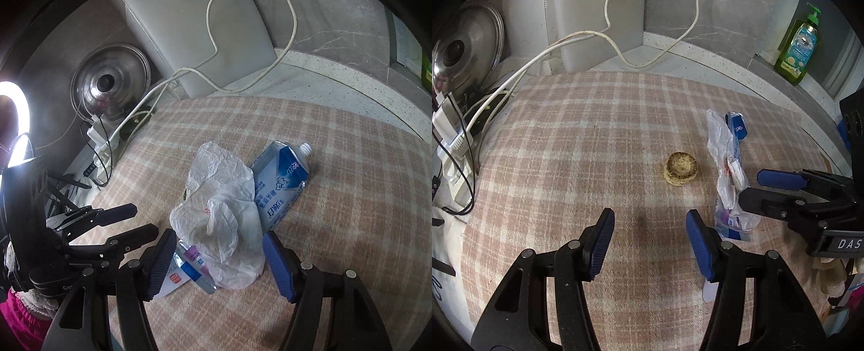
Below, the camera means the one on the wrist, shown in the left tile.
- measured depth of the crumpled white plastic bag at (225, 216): 13 centimetres
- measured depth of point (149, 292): 6 centimetres
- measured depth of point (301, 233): 14 centimetres
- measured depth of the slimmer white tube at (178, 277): 14 centimetres
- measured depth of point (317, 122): 19 centimetres
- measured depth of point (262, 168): 15 centimetres
